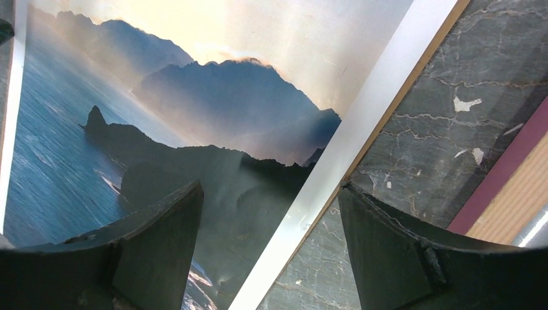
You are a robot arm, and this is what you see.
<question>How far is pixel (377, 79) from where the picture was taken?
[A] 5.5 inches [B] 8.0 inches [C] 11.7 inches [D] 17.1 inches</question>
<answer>[A]</answer>
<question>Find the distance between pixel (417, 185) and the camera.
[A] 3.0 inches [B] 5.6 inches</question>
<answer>[B]</answer>
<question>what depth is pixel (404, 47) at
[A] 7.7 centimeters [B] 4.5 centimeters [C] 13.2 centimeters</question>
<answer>[C]</answer>
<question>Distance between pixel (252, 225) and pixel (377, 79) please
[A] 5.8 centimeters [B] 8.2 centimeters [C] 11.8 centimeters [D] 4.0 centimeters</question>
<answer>[C]</answer>
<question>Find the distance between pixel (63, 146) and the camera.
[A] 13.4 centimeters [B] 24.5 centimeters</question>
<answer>[B]</answer>
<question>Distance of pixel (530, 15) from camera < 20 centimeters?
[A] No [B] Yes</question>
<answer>[B]</answer>
